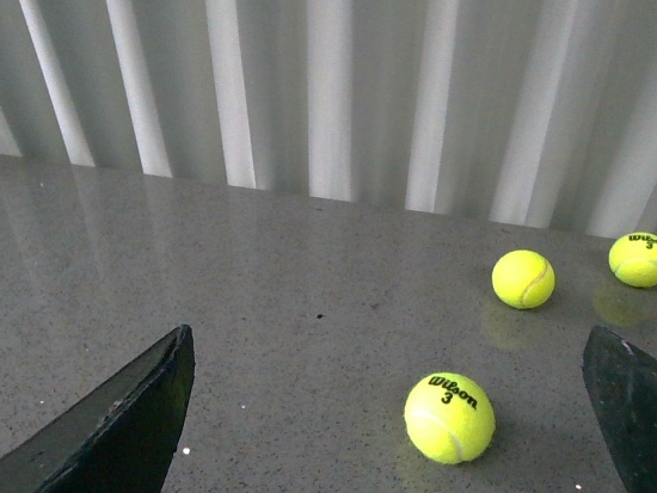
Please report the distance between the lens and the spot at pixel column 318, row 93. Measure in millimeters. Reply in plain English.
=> As far as I can tell, the spot at pixel column 318, row 93 is 688 mm from the camera.
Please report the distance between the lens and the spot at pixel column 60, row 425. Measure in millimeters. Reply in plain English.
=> As far as I can tell, the spot at pixel column 60, row 425 is 70 mm from the camera.
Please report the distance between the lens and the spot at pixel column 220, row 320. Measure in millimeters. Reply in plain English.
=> As far as I can tell, the spot at pixel column 220, row 320 is 519 mm from the camera.
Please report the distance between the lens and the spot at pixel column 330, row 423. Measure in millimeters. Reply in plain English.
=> As far as I can tell, the spot at pixel column 330, row 423 is 407 mm from the camera.
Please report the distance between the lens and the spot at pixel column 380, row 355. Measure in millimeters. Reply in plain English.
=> As far as I can tell, the spot at pixel column 380, row 355 is 476 mm from the camera.
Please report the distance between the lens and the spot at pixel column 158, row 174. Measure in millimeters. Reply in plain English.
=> As far as I can tell, the spot at pixel column 158, row 174 is 847 mm from the camera.
